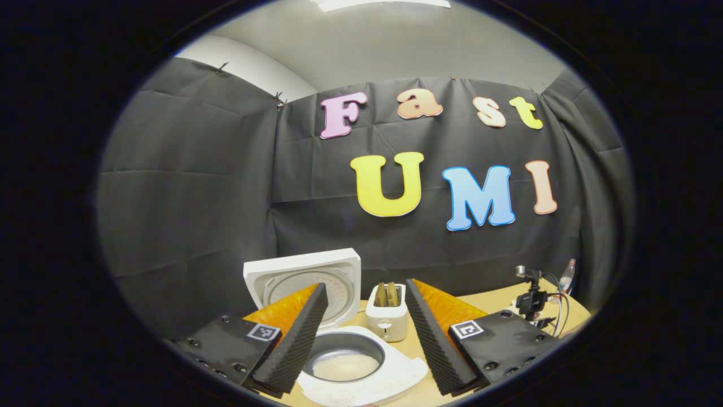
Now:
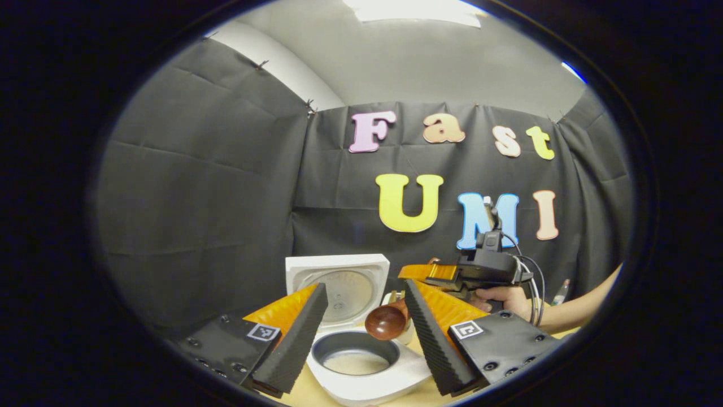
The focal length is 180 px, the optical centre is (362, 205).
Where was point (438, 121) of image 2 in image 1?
[412, 96]
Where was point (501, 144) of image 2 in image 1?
[483, 115]
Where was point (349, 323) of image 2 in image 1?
[332, 323]
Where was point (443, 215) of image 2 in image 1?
[427, 194]
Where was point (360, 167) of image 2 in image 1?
[333, 152]
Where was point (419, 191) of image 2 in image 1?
[399, 171]
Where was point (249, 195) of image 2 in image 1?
[224, 198]
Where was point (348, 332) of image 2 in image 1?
[331, 333]
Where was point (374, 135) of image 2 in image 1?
[345, 118]
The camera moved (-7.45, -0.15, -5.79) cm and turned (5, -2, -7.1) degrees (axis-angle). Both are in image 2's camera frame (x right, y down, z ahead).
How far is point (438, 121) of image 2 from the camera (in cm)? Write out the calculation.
Match in image 1: (412, 96)
Lens distortion: too large to triangulate
Depth by eye ≈ 94.8 cm
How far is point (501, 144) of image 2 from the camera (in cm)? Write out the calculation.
Match in image 1: (483, 115)
Lens distortion: too large to triangulate
Depth by eye ≈ 76.6 cm
